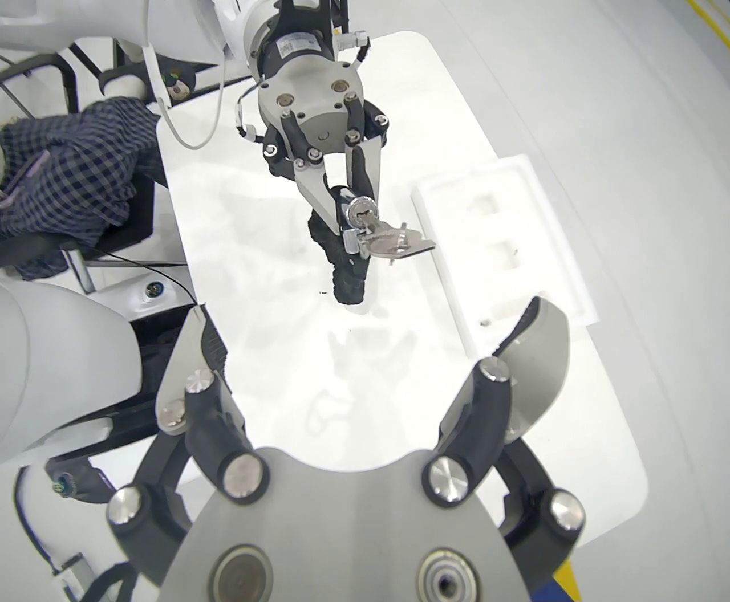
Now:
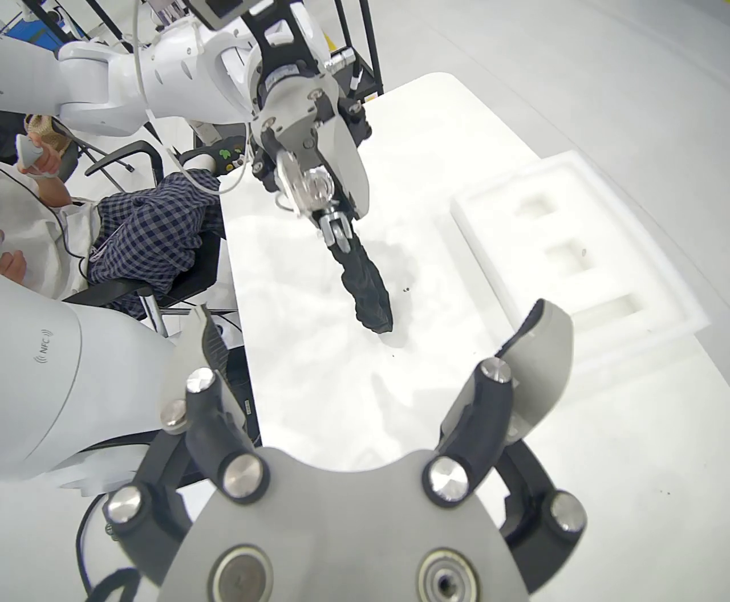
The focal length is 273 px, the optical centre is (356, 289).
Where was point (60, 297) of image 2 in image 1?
out of view
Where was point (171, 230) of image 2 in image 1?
[102, 181]
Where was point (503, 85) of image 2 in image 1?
[470, 43]
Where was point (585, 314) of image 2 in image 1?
[509, 304]
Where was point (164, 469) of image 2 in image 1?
on the gripper
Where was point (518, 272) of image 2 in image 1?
[462, 264]
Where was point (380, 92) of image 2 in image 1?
[344, 28]
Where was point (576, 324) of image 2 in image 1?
[500, 312]
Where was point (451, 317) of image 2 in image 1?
[402, 297]
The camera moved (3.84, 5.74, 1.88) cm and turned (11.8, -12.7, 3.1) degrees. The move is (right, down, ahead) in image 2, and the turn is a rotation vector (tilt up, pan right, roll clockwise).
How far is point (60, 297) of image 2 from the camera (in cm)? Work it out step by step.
Match in image 1: out of view, so can't triangulate
Depth ~ 62.4 cm
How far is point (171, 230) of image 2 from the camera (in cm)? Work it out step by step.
Match in image 1: (102, 181)
Lens distortion: too large to triangulate
Depth ~ 54.1 cm
